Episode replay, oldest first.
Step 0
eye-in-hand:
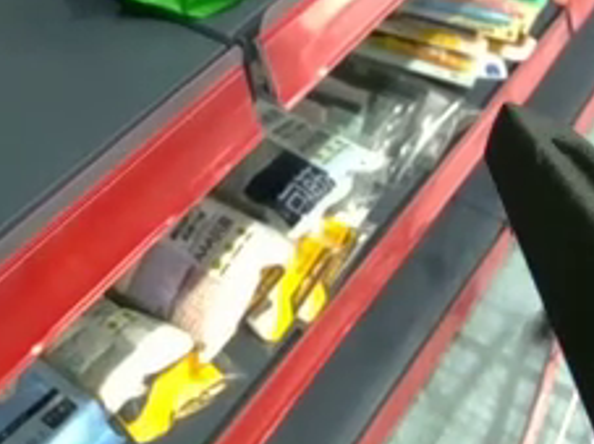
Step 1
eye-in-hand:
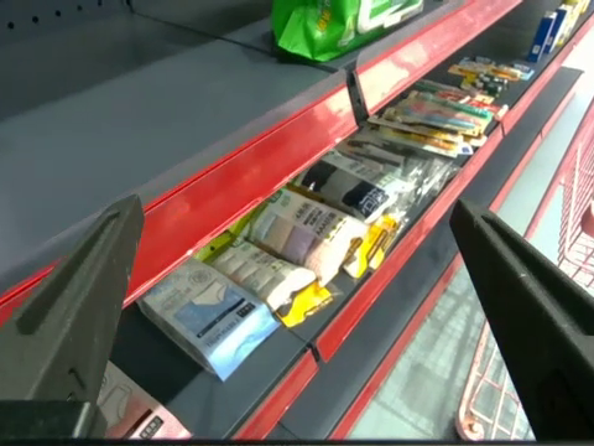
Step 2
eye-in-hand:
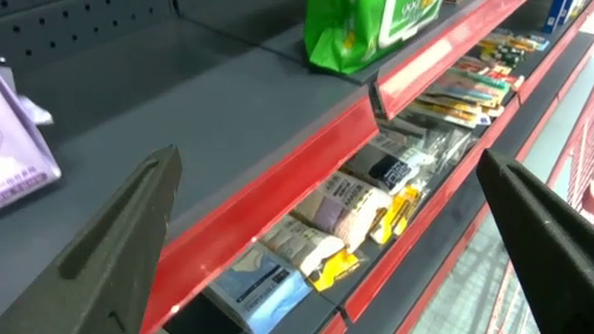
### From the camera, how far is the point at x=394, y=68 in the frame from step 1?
It's roughly 38.4 cm from the lens.

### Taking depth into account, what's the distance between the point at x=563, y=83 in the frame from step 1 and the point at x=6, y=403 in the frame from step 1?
Close to 266.3 cm.

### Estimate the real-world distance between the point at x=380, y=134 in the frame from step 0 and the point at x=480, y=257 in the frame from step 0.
Straight line: 56.2 cm.

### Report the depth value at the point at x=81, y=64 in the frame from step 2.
43.6 cm from the camera.

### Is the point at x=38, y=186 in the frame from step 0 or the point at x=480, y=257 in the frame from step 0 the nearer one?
The point at x=38, y=186 in the frame from step 0, I think.

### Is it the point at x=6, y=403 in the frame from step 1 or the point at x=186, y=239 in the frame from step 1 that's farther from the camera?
That would be the point at x=186, y=239 in the frame from step 1.

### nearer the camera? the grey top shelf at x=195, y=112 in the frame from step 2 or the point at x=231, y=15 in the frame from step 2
The nearer one is the grey top shelf at x=195, y=112 in the frame from step 2.

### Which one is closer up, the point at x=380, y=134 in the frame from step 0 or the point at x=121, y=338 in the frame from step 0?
Pretty sure it's the point at x=121, y=338 in the frame from step 0.

